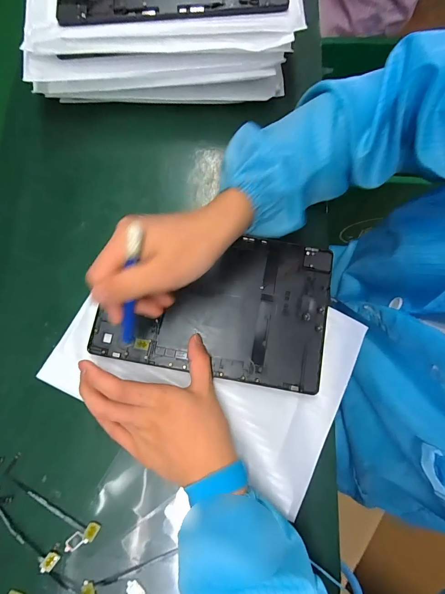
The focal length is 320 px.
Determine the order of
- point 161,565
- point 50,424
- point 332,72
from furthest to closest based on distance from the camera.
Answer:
point 332,72, point 50,424, point 161,565

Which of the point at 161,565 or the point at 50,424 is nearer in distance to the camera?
the point at 161,565

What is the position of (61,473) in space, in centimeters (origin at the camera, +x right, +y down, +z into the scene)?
(-15.5, 17.0, 30.7)

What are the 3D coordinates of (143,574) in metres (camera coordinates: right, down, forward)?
(-0.071, 0.248, 0.286)

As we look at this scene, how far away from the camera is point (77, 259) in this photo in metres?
0.351

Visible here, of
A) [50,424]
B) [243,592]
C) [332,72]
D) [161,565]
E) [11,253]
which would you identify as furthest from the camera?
[332,72]

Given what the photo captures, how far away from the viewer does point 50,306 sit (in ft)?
1.120

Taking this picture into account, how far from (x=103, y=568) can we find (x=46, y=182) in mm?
402

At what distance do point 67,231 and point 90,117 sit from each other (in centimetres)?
15.6

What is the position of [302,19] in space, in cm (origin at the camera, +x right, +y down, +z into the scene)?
(8.1, -28.1, 32.4)

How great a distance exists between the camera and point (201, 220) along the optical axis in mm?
253

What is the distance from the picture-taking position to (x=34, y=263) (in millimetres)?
355

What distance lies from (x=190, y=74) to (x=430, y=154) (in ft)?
0.834

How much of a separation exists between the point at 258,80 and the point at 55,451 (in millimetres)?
446

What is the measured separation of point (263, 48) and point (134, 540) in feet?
1.616

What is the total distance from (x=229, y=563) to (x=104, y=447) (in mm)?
154

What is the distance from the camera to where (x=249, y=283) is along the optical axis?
347 mm

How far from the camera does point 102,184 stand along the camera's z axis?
370mm

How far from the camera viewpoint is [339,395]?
323 mm

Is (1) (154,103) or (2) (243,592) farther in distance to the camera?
(1) (154,103)

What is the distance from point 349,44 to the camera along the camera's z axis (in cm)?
59.3

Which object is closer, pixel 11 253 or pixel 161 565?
pixel 161 565

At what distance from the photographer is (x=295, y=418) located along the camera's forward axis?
0.311 m
